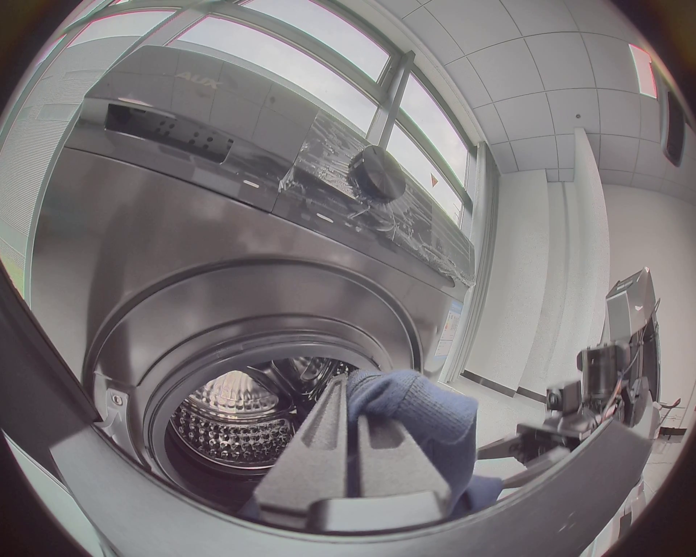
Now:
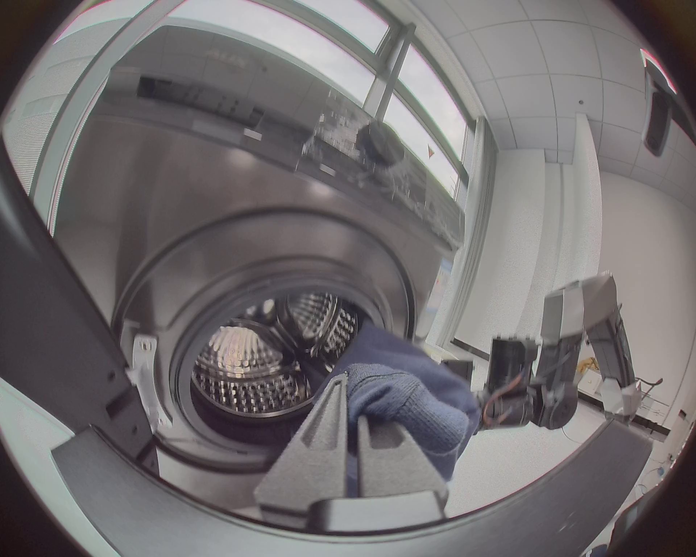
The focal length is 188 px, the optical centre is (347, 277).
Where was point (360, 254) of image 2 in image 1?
[355, 305]
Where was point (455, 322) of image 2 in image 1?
[465, 354]
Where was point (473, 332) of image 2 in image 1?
[484, 362]
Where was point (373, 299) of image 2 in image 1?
[372, 353]
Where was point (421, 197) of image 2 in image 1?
[426, 235]
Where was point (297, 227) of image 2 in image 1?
[277, 278]
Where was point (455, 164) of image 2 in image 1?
[459, 191]
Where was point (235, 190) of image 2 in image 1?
[201, 237]
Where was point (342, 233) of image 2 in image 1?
[330, 283]
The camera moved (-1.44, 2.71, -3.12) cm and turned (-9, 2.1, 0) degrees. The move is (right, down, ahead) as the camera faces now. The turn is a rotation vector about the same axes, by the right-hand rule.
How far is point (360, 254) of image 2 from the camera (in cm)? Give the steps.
In image 1: (355, 305)
Lens distortion: small
With the camera's turn undone = (355, 305) rotated by (9, -2.1, 0) degrees = (348, 275)
Shift in y = 275 - 254 = 21 px
Pixels from centre = 275 - 277 = -2 px
Depth = (focal length * move down - pixels from centre * move ahead) / shift = (188 * 2.71 - (-2) * (-3.12)) / 21 = (509.48 - 6.24) / 21 = 503.24 / 21 = 24.0 cm
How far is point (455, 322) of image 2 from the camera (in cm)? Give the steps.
In image 1: (465, 354)
Lens distortion: too large to triangulate
Depth: about 199.2 cm
